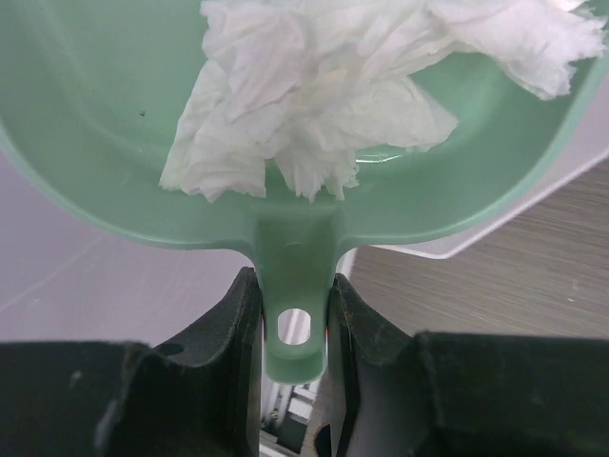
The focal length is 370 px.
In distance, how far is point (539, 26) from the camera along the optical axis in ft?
0.30

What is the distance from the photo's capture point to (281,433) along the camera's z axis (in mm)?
536

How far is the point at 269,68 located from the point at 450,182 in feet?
0.20

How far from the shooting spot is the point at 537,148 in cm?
9.6

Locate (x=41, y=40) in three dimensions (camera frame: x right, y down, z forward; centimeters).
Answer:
(-6.8, -4.9, 9.6)

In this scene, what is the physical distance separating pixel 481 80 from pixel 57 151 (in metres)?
0.12

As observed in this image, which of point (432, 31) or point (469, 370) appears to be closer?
point (469, 370)

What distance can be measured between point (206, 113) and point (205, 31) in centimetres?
2.2

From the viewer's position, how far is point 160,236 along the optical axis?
0.11 m

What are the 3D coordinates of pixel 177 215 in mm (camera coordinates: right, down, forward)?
(-39, -5, 113)

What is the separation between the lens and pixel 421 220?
110 millimetres

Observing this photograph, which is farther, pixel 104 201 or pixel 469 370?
pixel 104 201

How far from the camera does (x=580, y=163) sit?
40.6cm

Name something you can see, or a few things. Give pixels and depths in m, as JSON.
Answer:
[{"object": "smooth mint dustpan", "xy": [114, 114], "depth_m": 0.111}]

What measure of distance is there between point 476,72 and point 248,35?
0.218 ft

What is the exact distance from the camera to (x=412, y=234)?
0.11 meters

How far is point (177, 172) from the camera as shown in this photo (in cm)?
11.7
